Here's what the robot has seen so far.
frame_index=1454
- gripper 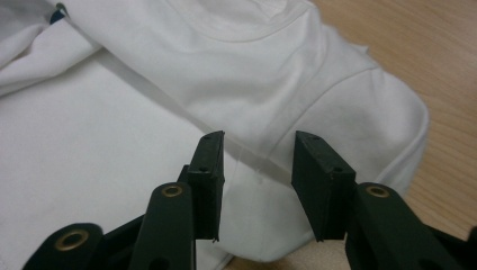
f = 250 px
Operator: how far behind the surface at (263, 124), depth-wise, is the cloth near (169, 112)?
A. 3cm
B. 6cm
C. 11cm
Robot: A
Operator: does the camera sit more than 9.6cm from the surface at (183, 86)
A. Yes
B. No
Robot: A
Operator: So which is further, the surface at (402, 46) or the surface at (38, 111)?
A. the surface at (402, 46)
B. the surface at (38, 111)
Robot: A
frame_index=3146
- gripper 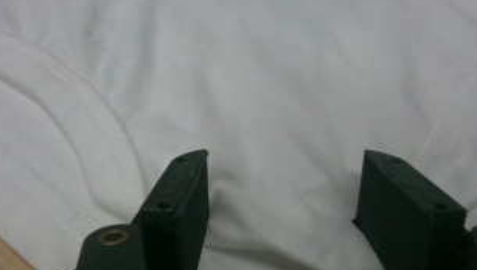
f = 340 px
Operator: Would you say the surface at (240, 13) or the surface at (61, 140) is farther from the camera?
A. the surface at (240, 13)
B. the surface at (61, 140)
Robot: A
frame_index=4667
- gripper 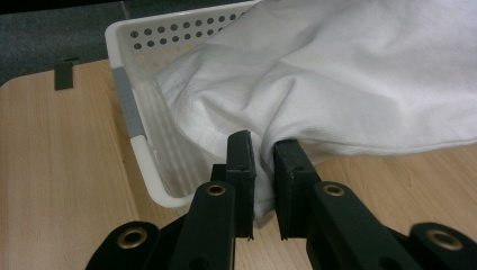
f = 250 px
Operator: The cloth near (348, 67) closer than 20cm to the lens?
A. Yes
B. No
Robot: A
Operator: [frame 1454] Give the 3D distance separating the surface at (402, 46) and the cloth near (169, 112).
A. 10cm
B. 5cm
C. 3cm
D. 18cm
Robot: D
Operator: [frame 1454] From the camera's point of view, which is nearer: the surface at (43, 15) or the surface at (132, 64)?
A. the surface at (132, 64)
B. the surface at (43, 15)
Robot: A
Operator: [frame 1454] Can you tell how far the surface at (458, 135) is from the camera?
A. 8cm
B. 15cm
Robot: B
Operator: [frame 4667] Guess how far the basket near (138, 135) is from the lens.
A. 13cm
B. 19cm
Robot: B
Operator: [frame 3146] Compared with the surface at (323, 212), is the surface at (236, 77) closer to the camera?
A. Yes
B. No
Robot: B
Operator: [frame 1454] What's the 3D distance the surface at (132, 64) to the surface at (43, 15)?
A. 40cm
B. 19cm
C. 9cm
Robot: C
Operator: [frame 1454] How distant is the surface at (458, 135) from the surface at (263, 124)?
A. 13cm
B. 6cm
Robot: A
